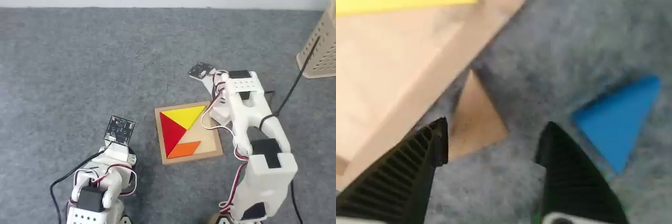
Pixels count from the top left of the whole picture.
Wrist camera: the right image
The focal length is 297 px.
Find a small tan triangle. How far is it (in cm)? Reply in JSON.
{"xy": [475, 117], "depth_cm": 12.0}
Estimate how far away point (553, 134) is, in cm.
11.1
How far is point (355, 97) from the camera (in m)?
0.125
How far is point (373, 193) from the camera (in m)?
0.086
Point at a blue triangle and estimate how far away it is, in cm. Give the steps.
Position in the image: (619, 117)
Edge pixels: (593, 145), (659, 87)
Apparent span = sqrt((659 - 593)**2 + (145 - 87)**2) = 88 px
Physical span ~ 3.4 cm
Depth = focal length * physical span / apparent span = 297 * 3.4 / 88 = 11.5 cm
